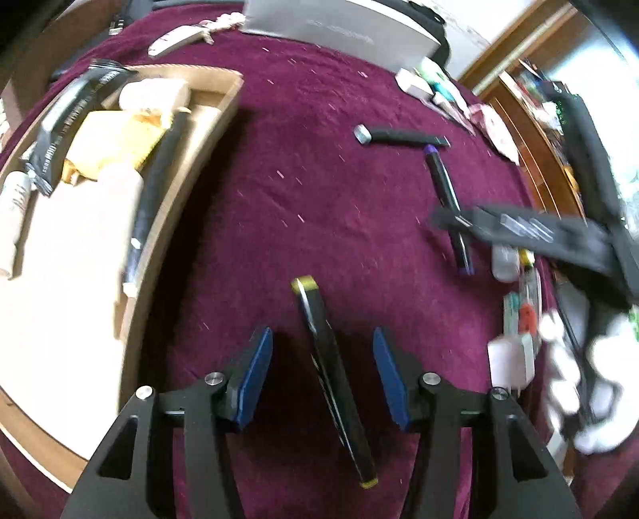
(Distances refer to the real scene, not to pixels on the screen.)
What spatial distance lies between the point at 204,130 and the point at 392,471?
0.984 feet

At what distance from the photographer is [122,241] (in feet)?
0.320

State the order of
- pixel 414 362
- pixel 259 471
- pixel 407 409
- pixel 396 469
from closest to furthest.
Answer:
pixel 407 409, pixel 414 362, pixel 259 471, pixel 396 469

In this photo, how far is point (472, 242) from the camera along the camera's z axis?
0.740 ft

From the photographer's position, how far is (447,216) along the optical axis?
0.487 ft

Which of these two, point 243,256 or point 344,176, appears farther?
point 344,176

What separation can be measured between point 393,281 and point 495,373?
15.8 centimetres

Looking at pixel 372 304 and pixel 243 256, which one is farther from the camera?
pixel 372 304

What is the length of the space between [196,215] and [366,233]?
0.396 ft

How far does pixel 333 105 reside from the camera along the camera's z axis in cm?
21.5

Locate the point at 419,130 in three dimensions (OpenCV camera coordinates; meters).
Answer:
(0.125, -0.175, 0.256)

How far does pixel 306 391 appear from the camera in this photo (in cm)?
13.3

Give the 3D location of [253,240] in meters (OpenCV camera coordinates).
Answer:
(-0.042, -0.018, 0.149)

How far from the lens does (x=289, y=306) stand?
145 millimetres

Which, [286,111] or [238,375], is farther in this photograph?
[286,111]

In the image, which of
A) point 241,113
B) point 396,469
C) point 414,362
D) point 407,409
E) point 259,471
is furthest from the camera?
point 241,113

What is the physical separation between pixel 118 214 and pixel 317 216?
5.12 inches

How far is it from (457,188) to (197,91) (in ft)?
0.944

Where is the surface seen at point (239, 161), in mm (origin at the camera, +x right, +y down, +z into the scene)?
(-60, -78, 160)

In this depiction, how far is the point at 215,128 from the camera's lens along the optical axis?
0.427 ft

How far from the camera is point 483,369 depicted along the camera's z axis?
185 mm

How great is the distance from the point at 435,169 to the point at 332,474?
26.3 cm

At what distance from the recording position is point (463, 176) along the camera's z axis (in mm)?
260
